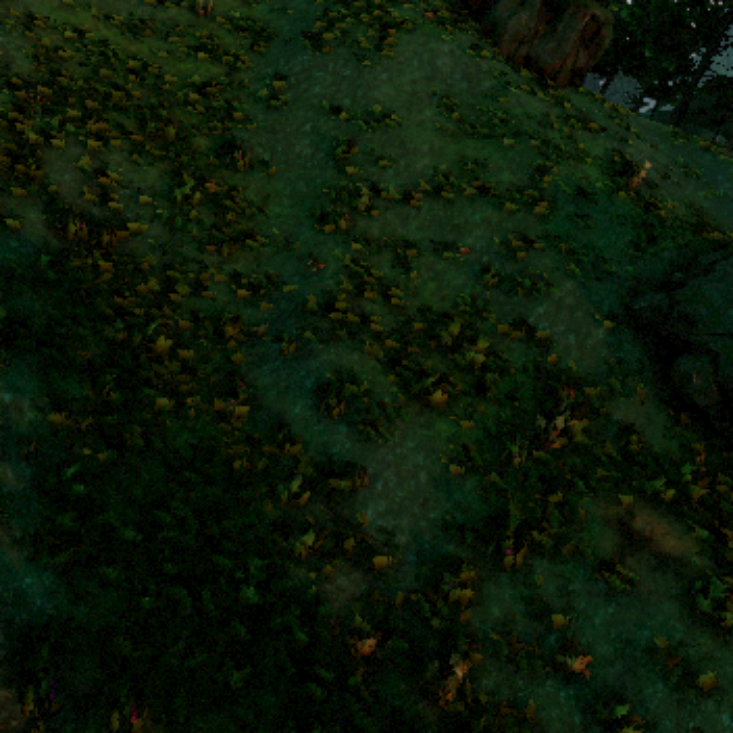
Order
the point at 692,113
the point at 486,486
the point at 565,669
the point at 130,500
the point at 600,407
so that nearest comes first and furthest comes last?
the point at 130,500 → the point at 565,669 → the point at 486,486 → the point at 600,407 → the point at 692,113

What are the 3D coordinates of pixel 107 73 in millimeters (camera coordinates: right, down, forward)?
(-5450, -6177, 12798)

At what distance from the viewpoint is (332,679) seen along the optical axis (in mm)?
8089

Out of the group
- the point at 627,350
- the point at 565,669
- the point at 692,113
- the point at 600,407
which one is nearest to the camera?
the point at 565,669

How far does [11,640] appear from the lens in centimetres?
647

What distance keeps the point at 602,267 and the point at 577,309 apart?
3.77 feet

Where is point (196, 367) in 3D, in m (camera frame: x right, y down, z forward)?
(-2.72, 0.00, 10.36)

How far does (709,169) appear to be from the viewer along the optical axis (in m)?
18.3

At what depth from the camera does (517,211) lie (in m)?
14.2

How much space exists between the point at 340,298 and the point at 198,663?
639 cm

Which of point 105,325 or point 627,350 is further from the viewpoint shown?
point 627,350

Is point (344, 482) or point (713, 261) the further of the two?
point (713, 261)

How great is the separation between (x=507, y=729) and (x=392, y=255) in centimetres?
773

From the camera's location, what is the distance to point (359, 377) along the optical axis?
11155 mm

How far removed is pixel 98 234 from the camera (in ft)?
36.0

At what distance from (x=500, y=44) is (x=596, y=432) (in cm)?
1168

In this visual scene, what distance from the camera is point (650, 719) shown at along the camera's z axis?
31.0ft

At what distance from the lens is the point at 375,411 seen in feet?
35.2

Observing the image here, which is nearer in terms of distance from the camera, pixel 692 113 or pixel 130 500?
pixel 130 500

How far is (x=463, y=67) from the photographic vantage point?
16088mm

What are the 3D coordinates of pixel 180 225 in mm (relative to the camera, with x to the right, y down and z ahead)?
(-3509, -2649, 11920)

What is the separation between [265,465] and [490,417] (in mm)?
4144

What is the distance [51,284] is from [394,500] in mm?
6074
